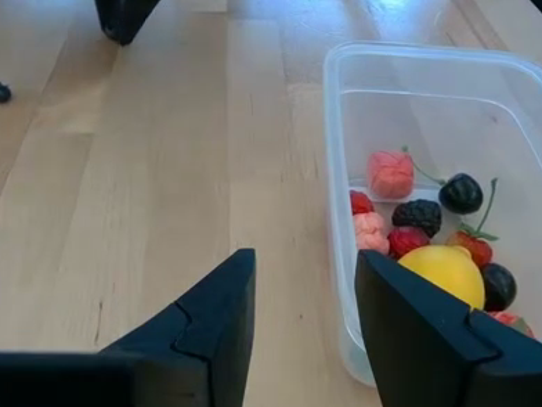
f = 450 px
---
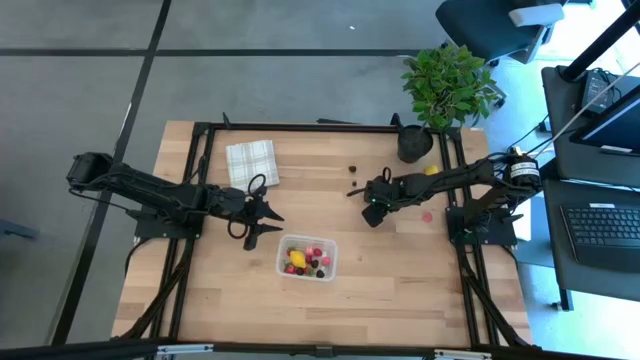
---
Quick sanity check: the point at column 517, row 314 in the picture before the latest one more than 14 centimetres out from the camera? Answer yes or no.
Yes.
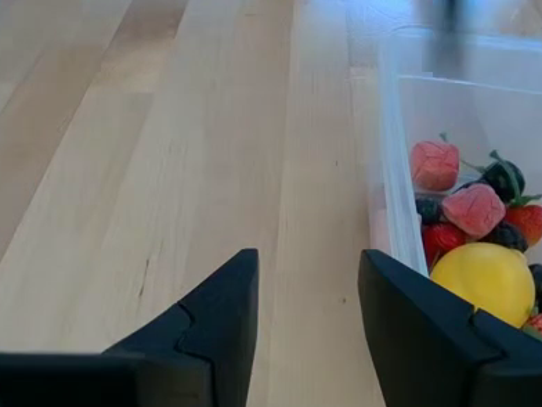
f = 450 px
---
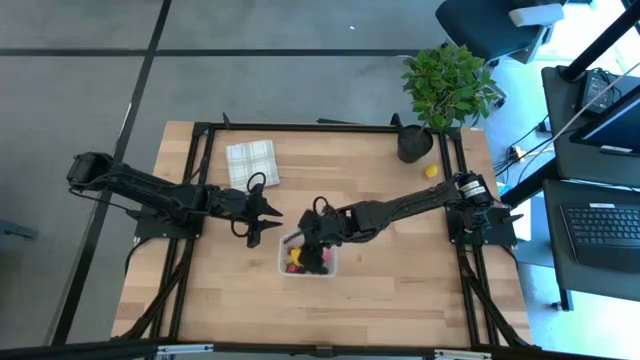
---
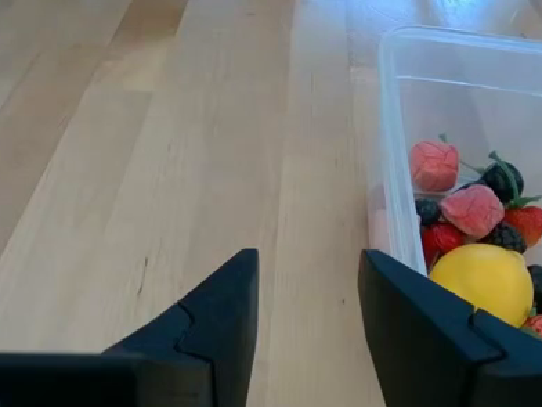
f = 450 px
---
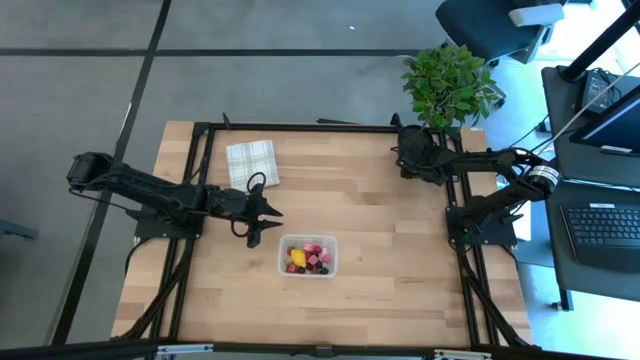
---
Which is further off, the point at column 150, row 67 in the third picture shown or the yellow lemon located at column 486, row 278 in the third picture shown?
The point at column 150, row 67 in the third picture shown.
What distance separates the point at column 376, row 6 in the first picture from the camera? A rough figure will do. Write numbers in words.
Forty-six centimetres.
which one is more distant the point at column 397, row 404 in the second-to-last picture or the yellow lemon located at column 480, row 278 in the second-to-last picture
The yellow lemon located at column 480, row 278 in the second-to-last picture.
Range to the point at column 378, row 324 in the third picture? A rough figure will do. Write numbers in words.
Nine centimetres.
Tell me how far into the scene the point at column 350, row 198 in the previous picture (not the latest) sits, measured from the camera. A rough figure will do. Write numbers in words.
Twenty-eight centimetres.
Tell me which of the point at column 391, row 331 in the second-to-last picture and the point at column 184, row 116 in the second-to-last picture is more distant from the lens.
The point at column 184, row 116 in the second-to-last picture.
